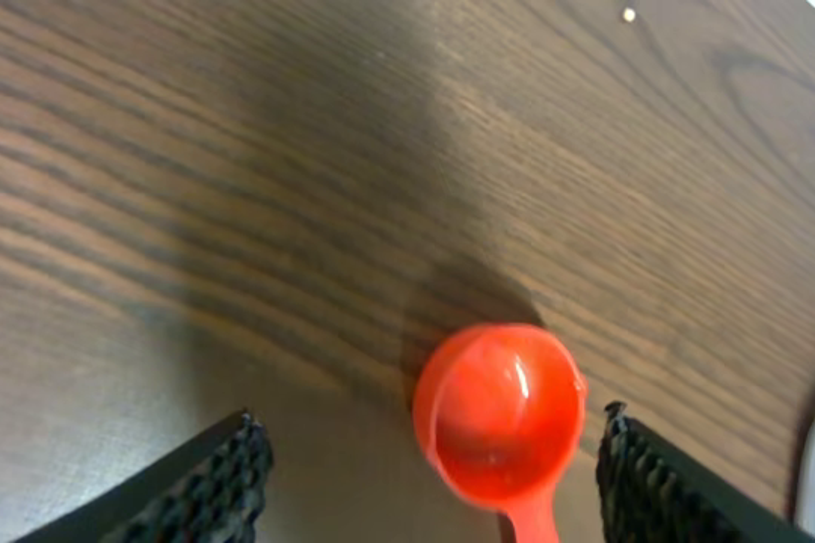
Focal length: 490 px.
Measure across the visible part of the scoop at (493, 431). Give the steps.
True size ≈ 6.5 cm
Endpoints: (477, 506), (517, 325)
Size in the image = √((517 - 477)² + (506 - 325)²) = 185 px
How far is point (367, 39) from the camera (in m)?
0.21
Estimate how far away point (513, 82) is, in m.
0.23
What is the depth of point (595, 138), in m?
0.25
